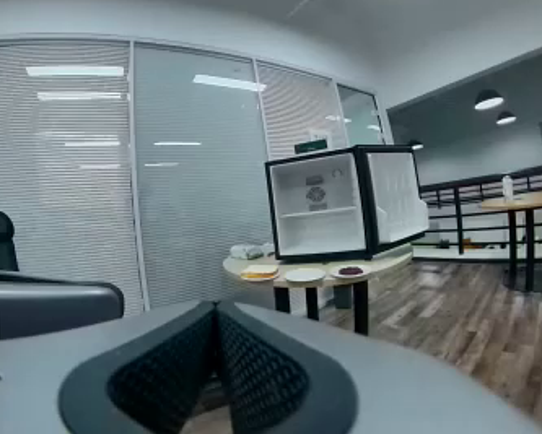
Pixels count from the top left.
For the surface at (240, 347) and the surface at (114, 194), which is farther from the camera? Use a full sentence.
As for the surface at (240, 347) and the surface at (114, 194), the farther away is the surface at (114, 194).
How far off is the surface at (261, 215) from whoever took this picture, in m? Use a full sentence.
In camera coordinates, the surface at (261, 215) has a depth of 2.05 meters.
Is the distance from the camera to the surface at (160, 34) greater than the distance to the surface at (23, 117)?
yes
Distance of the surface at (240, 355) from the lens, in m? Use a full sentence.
The camera sees the surface at (240, 355) at a depth of 0.09 meters.
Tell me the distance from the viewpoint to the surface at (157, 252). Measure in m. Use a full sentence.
The range from the camera to the surface at (157, 252) is 1.55 meters.
